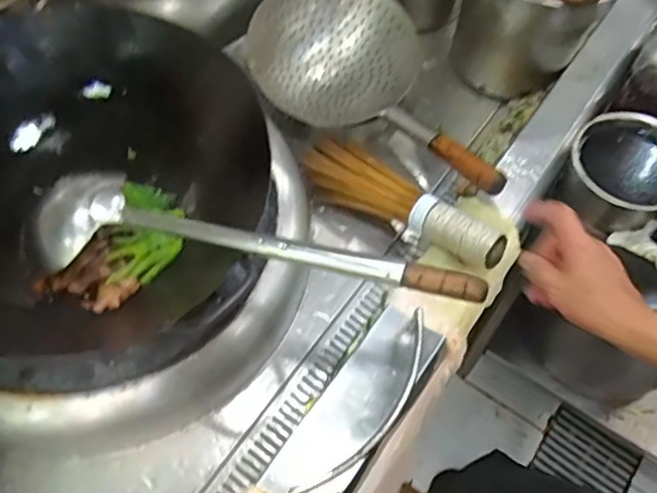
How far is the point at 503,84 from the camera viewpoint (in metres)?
0.937

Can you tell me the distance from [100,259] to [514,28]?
1.991ft

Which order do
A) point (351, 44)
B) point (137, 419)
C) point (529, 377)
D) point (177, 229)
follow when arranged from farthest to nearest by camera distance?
point (529, 377) → point (351, 44) → point (137, 419) → point (177, 229)

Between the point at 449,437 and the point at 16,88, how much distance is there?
1079 mm

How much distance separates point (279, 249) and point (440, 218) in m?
0.255

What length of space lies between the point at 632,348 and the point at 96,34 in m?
0.649

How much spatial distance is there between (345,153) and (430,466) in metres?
0.811

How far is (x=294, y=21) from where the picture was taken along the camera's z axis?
947mm

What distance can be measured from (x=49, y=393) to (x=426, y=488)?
0.935m

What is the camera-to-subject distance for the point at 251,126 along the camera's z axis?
0.672 metres

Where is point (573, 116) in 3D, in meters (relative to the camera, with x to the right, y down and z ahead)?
(0.357, -0.189, 0.880)

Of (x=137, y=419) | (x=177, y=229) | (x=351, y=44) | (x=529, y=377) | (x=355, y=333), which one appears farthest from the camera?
(x=529, y=377)

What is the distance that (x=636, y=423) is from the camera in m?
1.224

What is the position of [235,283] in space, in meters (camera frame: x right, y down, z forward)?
(-0.104, 0.042, 0.674)

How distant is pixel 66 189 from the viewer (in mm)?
663

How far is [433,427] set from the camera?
52.79 inches

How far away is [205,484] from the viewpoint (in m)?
0.680

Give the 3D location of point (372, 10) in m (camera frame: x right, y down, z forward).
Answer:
(0.069, -0.374, 0.954)

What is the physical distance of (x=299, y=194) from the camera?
823 mm

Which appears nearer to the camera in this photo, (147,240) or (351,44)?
(147,240)

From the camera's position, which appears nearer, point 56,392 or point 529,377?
point 56,392

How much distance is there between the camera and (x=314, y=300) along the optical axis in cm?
78.1

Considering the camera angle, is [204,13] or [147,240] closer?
[147,240]
